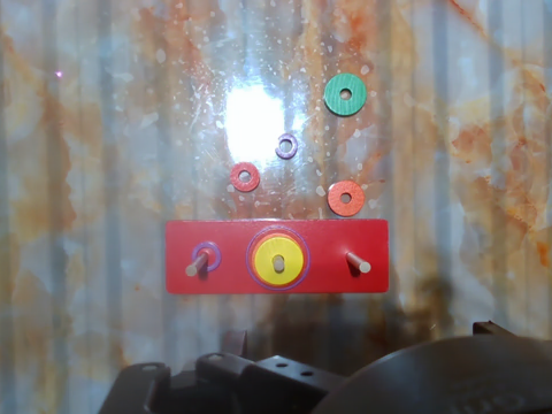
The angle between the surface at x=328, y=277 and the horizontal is 3°.
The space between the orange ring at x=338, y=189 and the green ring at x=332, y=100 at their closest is 52 millimetres.
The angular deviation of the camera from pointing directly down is 1°.
